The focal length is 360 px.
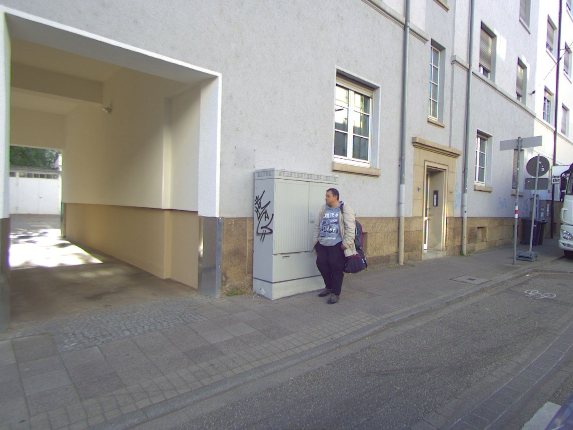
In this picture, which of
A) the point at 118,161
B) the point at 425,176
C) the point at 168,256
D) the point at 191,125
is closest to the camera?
the point at 191,125

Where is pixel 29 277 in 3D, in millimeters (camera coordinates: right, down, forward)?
(-4344, 1018, 6251)

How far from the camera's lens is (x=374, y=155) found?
25.3 feet

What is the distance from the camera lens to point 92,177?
393 inches

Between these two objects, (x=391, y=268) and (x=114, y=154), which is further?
(x=114, y=154)

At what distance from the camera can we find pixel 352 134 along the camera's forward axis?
8022mm

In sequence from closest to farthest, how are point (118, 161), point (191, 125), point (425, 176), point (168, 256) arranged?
point (191, 125) → point (168, 256) → point (118, 161) → point (425, 176)

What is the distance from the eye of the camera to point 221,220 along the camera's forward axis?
5.15 meters

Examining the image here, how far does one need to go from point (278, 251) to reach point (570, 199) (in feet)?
33.5

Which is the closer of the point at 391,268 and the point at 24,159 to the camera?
the point at 391,268

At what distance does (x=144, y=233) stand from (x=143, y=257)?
454 mm

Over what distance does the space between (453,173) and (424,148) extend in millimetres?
1739

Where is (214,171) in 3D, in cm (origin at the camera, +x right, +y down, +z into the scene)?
(-103, -60, 517)

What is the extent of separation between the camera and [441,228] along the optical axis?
9.89 metres

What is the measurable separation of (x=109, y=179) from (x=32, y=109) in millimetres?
6028

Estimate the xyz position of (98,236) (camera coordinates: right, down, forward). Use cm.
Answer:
(-499, 55, 975)

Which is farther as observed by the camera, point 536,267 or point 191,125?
point 536,267

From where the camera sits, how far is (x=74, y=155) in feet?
38.3

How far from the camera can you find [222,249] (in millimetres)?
5163

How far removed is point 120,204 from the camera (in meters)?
8.37

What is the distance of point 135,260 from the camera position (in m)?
7.58

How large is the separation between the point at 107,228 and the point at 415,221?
25.1ft

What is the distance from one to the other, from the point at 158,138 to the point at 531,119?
15410mm
